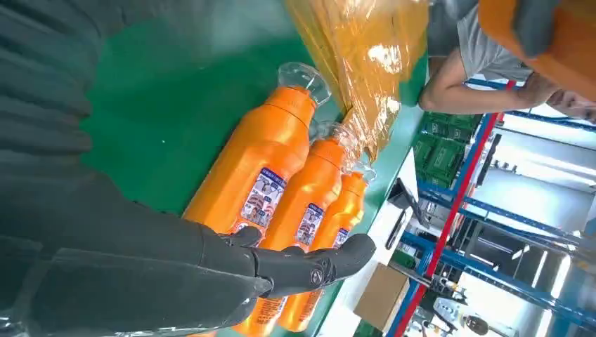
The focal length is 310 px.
Along the viewing direction, how far away is the spot at pixel (282, 149)?
Answer: 282 millimeters.
distance camera the spot at pixel (472, 131)
Answer: 2599 millimeters.
The spot at pixel (445, 139) is further than the spot at pixel (154, 184) by how much?
Answer: 2338 millimeters.
What distance separates the spot at pixel (360, 113) from the camera?
Answer: 528 millimeters.
Quick one: depth of the spot at pixel (140, 86)?
Answer: 221 millimeters.
How far off is the spot at pixel (313, 217) from whoever took this picture?
Answer: 386 millimeters.
